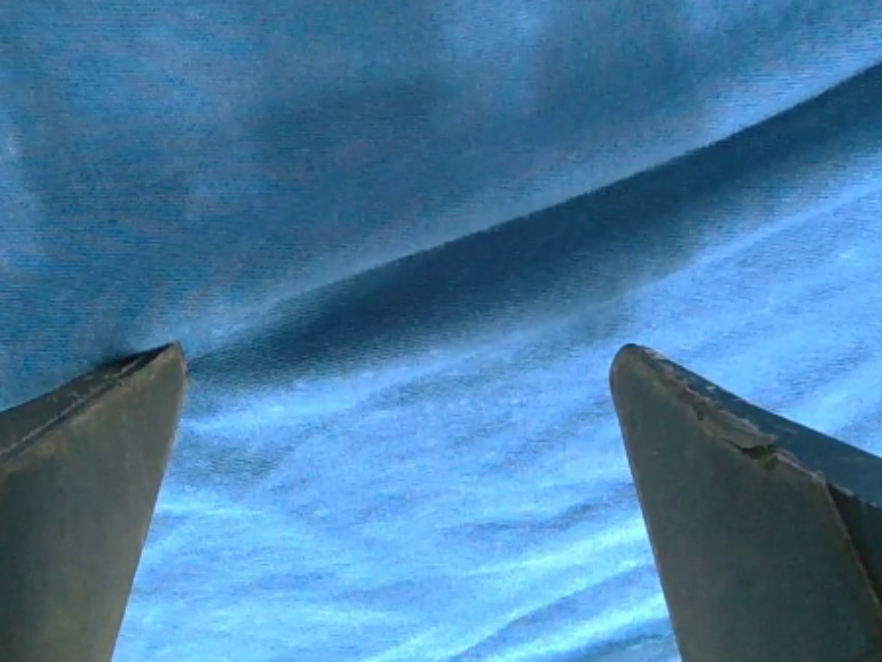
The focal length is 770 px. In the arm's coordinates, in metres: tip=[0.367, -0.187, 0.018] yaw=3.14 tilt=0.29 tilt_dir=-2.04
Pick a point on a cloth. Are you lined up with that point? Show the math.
Cloth: at (421, 81)
Going straight down, the gripper lands at: (390, 345)
Offset right in the image ≈ 0.005 m
Offset up in the image ≈ 0.056 m
Image right, in the arm's axes = (cos(yaw), sin(yaw)) = (cos(3.14), sin(3.14)) = (-1.000, 0.002)
Image up, in the arm's axes = (-sin(yaw), cos(yaw)) = (-0.002, -1.000)
Move = offset right * image right + offset up * image up = 0.005 * (-1.000, 0.002) + 0.056 * (-0.002, -1.000) = (-0.005, -0.056) m
Target = tip + move = (0.367, -0.187) + (-0.005, -0.056) = (0.362, -0.243) m
Length of the move = sqrt((-0.005)^2 + (-0.056)^2) = 0.056 m
Lined up (within 0.02 m)? 0.056 >= 0.02, so no
